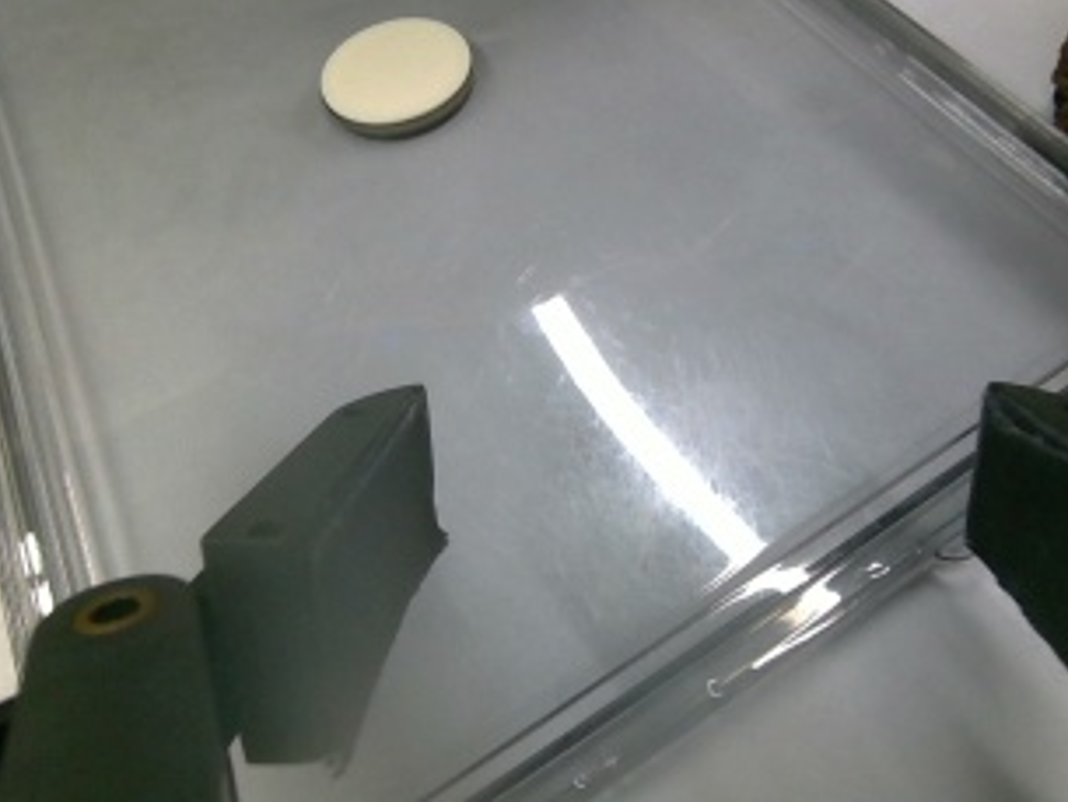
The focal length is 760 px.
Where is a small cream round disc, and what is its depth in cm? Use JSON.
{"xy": [397, 71], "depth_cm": 17.4}
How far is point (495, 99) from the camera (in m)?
0.17
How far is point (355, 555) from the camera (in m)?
0.07
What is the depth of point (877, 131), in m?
0.16
